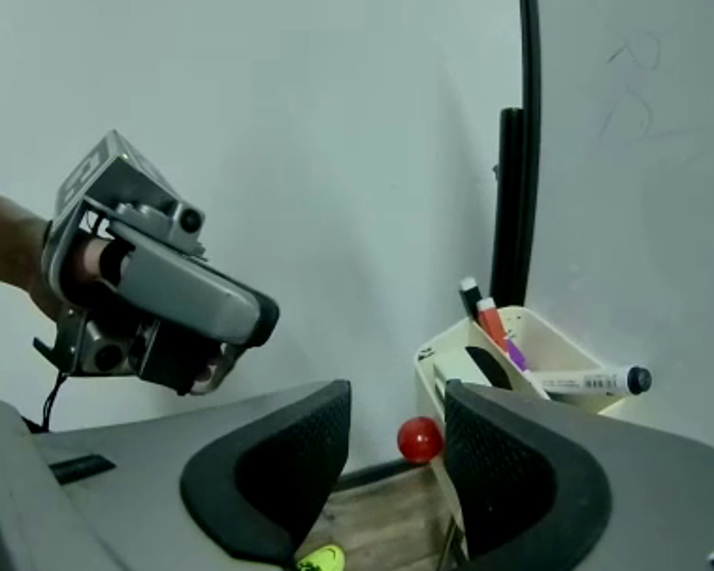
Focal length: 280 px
The distance of the spot at (534, 2) from the little red ball at (419, 438) is about 32.3 centimetres.
A straight line from the spot at (552, 343) to the spot at (575, 360) would be 2.5 centimetres long.
Between the spot at (581, 106) and the spot at (632, 326), the distance is 13.8 centimetres.
The distance between the lens and the little red ball at (419, 438) is 17.4 centimetres.
The distance from the camera to the spot at (581, 106) is 12.0 centimetres.
The range from the camera to the spot at (632, 326) is 11.6 centimetres.
The nearer to the camera, of the spot at (575, 360) and the spot at (317, 257), is the spot at (575, 360).
In this photo, of the spot at (330, 132) and the spot at (552, 343), the one closer to the camera is the spot at (552, 343).
